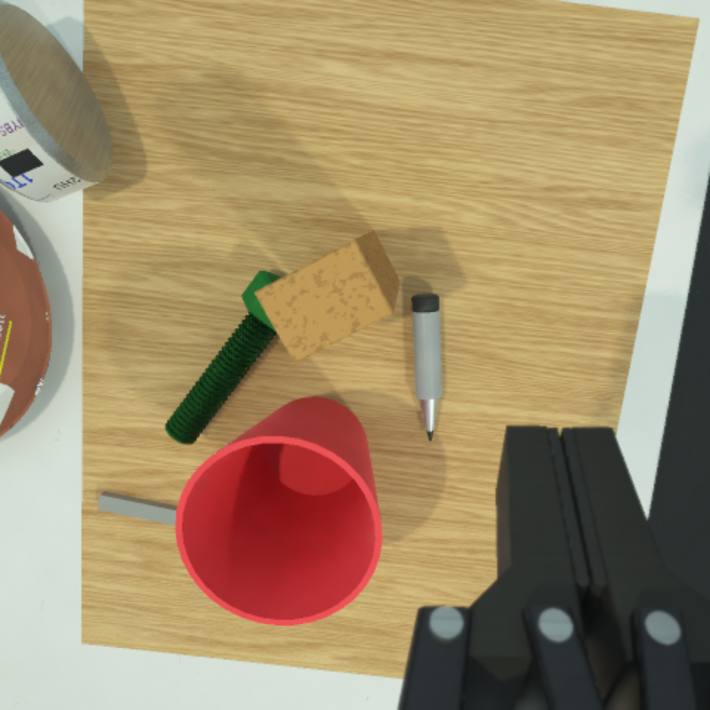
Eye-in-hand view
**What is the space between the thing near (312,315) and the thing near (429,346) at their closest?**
Roughly 1.1 cm.

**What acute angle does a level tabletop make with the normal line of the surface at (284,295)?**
Roughly 90°.

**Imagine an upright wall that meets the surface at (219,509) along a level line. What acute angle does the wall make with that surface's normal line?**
Roughly 82°.

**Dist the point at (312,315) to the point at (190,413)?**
Roughly 14.5 cm.

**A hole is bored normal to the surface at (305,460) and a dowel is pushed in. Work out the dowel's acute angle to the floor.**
Roughly 90°.

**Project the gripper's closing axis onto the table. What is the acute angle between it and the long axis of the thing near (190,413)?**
Roughly 53°.

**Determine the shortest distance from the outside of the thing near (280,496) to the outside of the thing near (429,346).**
Roughly 3.4 cm.

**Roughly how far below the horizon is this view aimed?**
Roughly 76°.

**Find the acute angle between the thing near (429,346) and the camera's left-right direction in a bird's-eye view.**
Roughly 87°.

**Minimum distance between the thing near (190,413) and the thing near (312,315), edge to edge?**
Roughly 0.4 cm.

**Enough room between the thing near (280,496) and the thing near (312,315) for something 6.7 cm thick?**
No.

